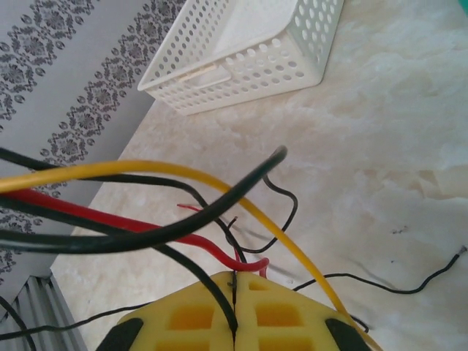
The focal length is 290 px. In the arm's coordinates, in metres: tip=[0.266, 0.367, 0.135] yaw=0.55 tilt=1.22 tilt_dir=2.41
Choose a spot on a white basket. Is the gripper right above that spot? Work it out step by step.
White basket: at (228, 53)
Where the gripper would land: (363, 338)
Error right in the image: about -0.034 m
Error up in the image: about 0.240 m
Image right, in the arm's axes = (cos(yaw), sin(yaw)) = (cos(0.55), sin(0.55)) = (0.853, 0.523)
Image up, in the arm's axes = (-sin(yaw), cos(yaw)) = (-0.523, 0.853)
Move = error right * image right + error up * image up = -0.034 * (0.853, 0.523) + 0.240 * (-0.523, 0.853) = (-0.155, 0.187) m
Goal = tip + move = (0.266, 0.367) + (-0.155, 0.187) = (0.111, 0.554) m
Length of the move = sqrt((-0.155)^2 + 0.187^2) = 0.243 m
Lined up (within 0.02 m)? 0.243 >= 0.02, so no
